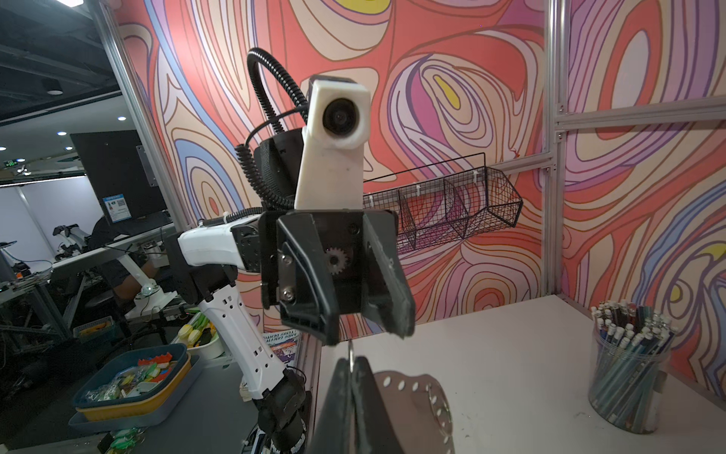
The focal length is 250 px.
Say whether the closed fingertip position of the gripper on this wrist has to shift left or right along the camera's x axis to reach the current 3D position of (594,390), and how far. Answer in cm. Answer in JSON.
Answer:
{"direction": "right", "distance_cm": 43.5}

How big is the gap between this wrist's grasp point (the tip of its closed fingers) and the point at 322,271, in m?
0.048

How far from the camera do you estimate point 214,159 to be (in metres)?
0.671

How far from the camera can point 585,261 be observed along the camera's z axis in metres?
0.669

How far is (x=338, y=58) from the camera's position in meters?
0.624

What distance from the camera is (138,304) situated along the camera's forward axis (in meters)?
1.093

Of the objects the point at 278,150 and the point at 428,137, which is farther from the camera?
the point at 428,137

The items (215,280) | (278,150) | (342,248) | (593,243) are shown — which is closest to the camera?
(342,248)

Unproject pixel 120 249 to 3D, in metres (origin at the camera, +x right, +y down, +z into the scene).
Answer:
(-0.678, 0.062, 0.748)

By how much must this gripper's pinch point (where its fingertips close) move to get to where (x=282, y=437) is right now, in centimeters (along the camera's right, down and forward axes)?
(-12.8, 31.9, 38.3)

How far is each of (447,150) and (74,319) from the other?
3.352 metres

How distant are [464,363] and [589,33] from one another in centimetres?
74.0

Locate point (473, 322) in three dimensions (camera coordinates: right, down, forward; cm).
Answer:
(34.9, 25.4, 71.9)

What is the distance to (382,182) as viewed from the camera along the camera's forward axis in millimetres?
701

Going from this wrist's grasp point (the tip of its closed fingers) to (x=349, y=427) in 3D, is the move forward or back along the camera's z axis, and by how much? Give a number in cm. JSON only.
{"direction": "back", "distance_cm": 3.1}

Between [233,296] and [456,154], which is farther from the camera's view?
[456,154]

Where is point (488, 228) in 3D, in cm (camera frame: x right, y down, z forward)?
(40.2, 0.4, 73.7)

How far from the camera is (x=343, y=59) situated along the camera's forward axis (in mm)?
624

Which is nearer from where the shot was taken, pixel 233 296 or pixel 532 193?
pixel 233 296

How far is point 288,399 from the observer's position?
474 millimetres

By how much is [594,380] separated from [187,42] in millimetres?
1063

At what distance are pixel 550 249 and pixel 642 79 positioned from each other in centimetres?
42.2

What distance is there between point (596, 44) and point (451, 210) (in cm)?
43.9

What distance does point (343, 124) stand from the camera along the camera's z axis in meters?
0.160

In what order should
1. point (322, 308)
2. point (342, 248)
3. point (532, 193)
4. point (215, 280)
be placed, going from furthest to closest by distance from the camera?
point (532, 193) → point (215, 280) → point (342, 248) → point (322, 308)

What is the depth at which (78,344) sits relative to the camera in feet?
6.990

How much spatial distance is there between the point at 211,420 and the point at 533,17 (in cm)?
118.5
